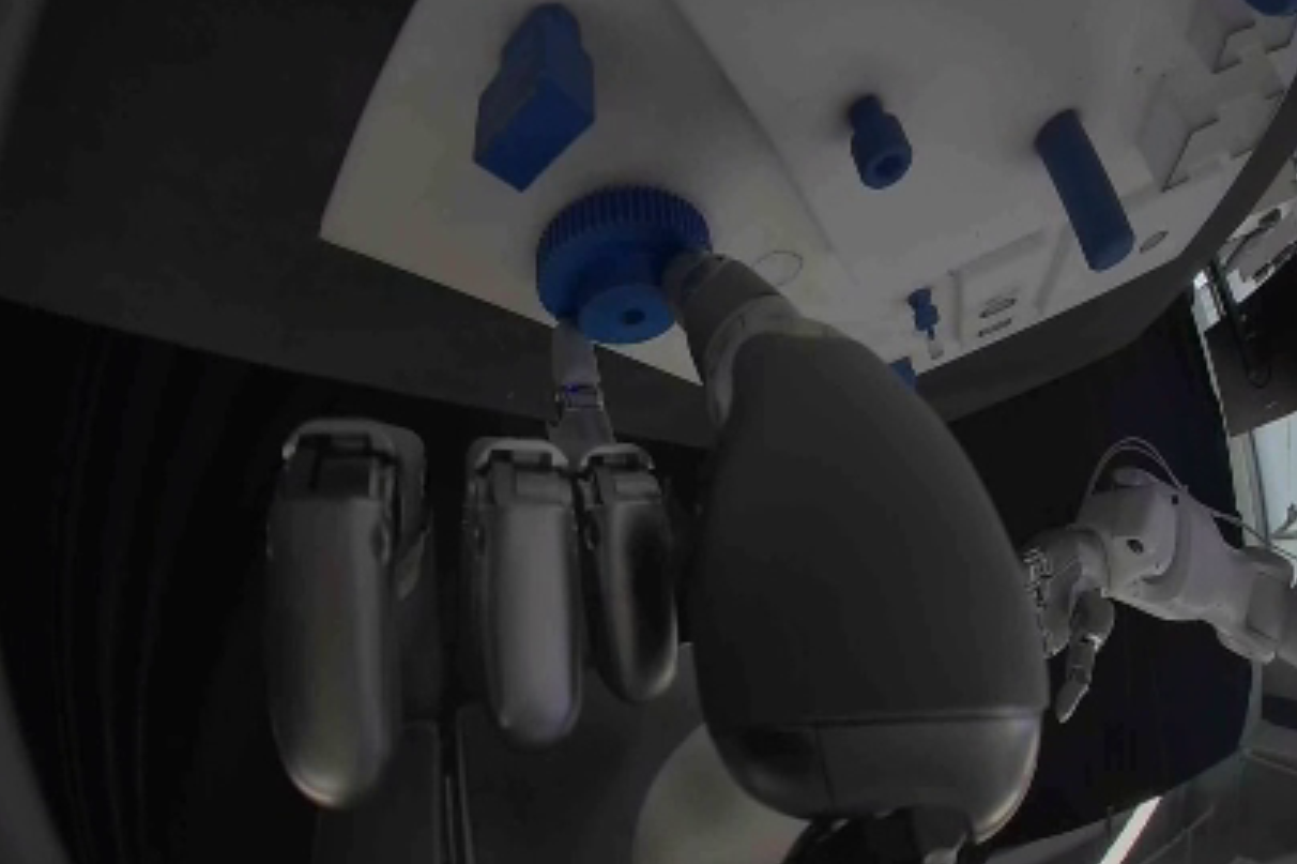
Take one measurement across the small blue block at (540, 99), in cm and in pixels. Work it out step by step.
Actual size ≈ 3.1 cm
Edge pixels: (505, 181), (577, 16)
Size in pixels = √((577 − 505)² + (181 − 16)²) = 180 px
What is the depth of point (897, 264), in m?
0.18
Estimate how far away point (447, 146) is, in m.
0.09
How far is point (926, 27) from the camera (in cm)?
6.9
